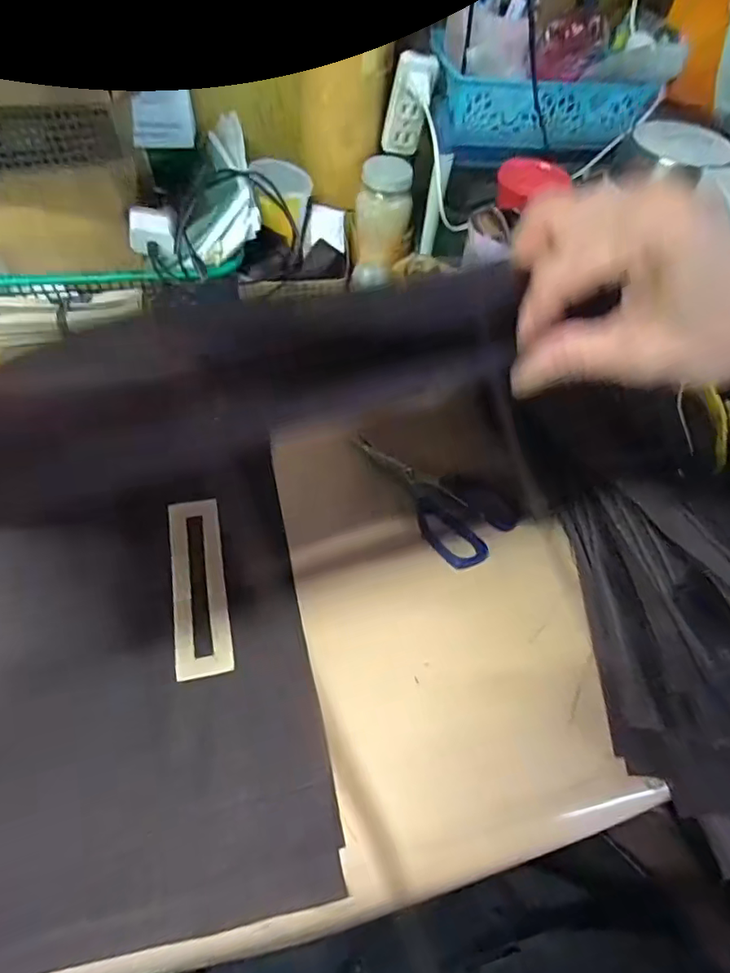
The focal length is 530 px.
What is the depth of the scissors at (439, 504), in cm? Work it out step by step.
Opposite edges: (360, 438), (485, 561)
Actual size across the line of sight ≈ 16.7 cm
Size in the image = √((485 - 360)² + (561 - 438)²) = 175 px
Depth = focal length × actual size / size in the image = 530 × 16.7 / 175 = 50.6 cm
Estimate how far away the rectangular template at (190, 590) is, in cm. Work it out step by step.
Opposite edges: (189, 501), (207, 678)
Actual size across the line of sight ≈ 14.6 cm
Size in the image = √((207 - 189)² + (678 - 501)²) = 178 px
Depth = focal length × actual size / size in the image = 530 × 14.6 / 178 = 43.5 cm
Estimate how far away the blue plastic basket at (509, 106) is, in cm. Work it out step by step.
Opposite edges: (431, 40), (656, 97)
Actual size across the line of sight ≈ 26.8 cm
Size in the image = √((656 - 431)² + (97 - 40)²) = 232 px
Depth = focal length × actual size / size in the image = 530 × 26.8 / 232 = 61.2 cm
